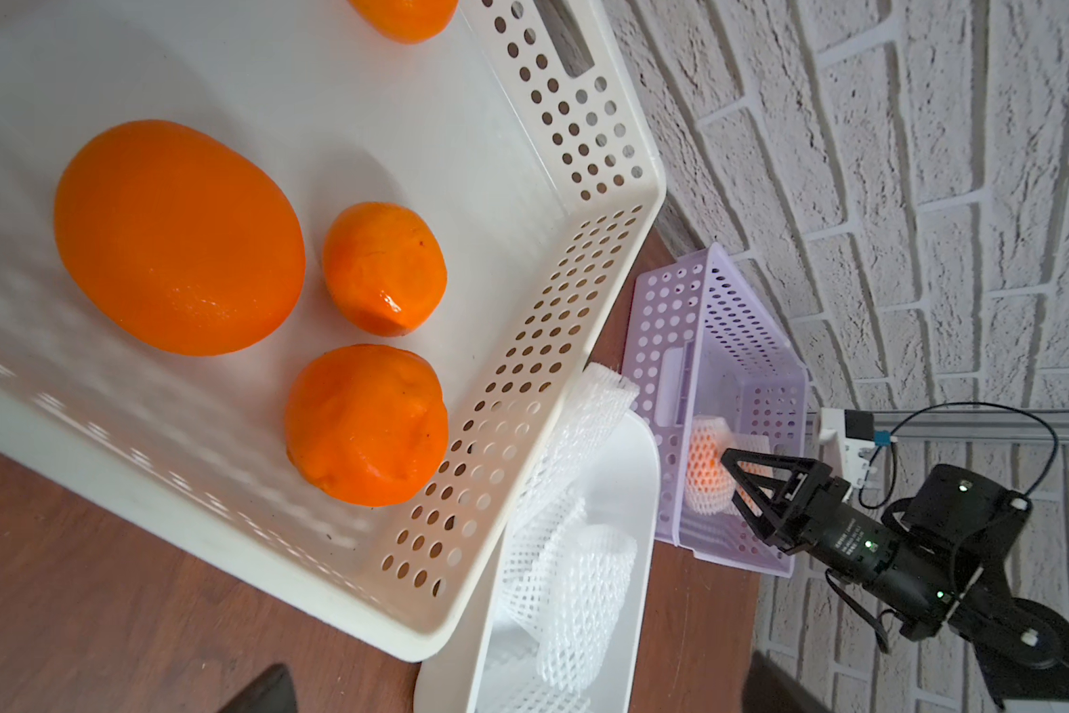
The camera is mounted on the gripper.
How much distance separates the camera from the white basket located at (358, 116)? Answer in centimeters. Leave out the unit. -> 25.4
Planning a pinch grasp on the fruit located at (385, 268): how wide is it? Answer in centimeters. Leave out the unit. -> 5.8
